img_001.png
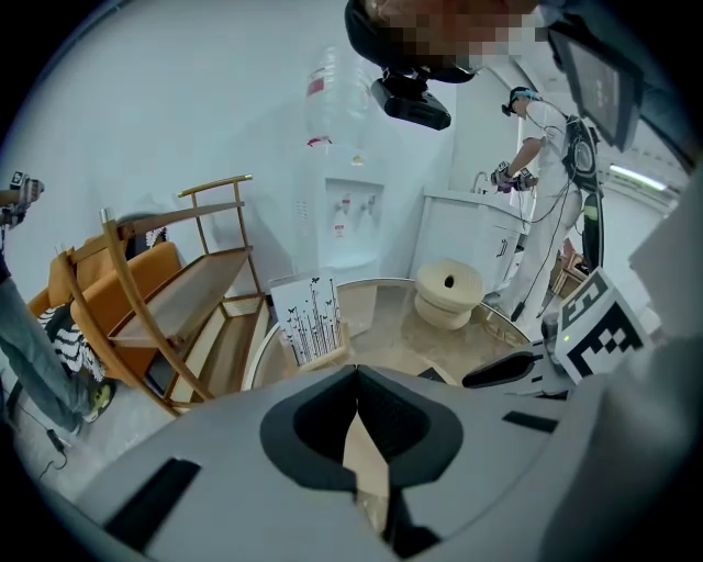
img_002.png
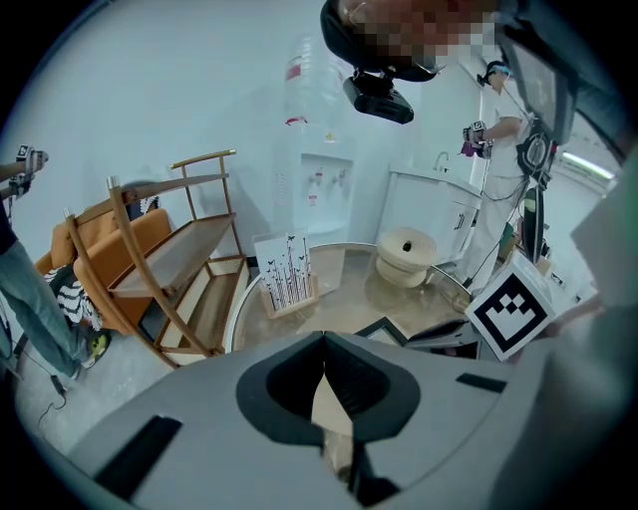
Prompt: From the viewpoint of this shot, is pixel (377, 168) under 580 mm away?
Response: no

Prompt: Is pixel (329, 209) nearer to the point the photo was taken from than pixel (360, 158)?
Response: yes

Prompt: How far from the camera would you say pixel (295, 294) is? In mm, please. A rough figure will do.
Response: 268

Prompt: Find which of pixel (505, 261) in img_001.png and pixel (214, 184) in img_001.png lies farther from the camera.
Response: pixel (505, 261) in img_001.png

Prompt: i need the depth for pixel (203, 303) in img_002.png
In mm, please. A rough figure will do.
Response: 715

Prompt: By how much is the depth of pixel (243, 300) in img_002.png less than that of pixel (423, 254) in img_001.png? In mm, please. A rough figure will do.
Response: 871

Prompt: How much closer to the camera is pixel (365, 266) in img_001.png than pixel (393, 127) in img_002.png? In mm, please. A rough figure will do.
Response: 172

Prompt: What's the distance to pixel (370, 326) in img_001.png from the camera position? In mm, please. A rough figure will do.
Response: 440

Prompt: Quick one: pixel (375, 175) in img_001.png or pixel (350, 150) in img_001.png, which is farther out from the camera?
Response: pixel (375, 175) in img_001.png

